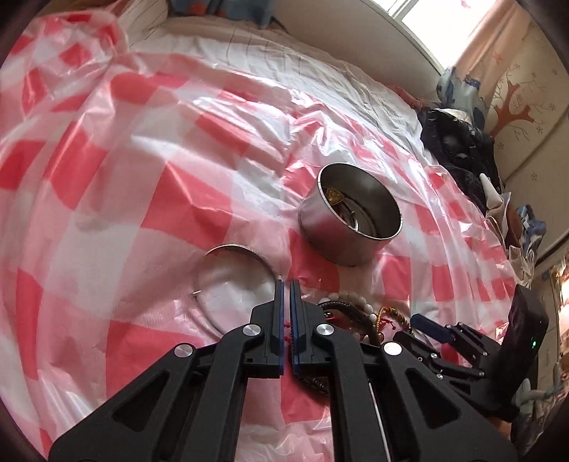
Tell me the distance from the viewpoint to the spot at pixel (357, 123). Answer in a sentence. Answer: The spot at pixel (357, 123) sits 41.0 cm from the camera.
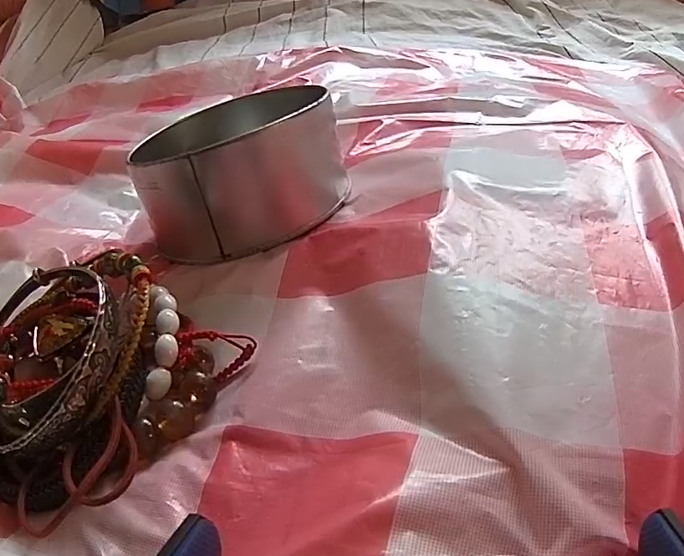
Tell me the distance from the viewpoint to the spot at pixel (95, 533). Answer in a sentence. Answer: The spot at pixel (95, 533) sits 11.3 cm from the camera.
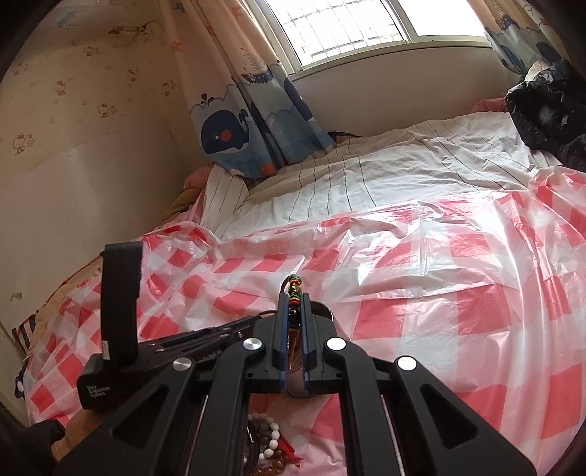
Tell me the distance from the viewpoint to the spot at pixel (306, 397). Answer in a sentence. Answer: The spot at pixel (306, 397) sits 18.4 cm from the camera.
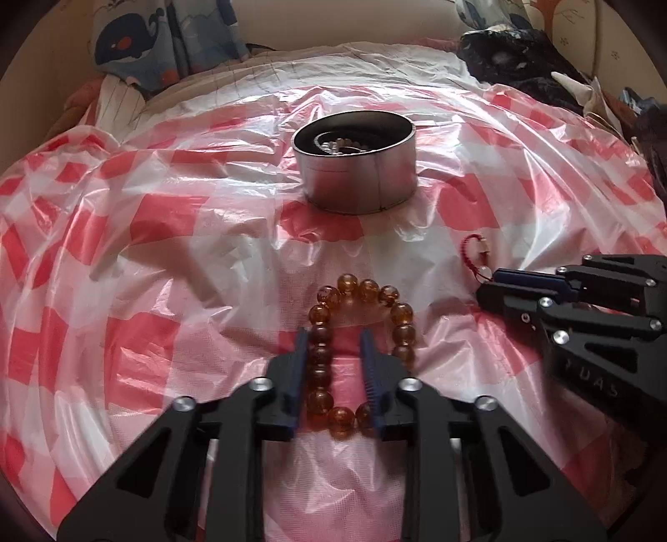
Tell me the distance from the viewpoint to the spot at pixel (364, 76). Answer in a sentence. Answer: The spot at pixel (364, 76) sits 51.3 cm from the camera.
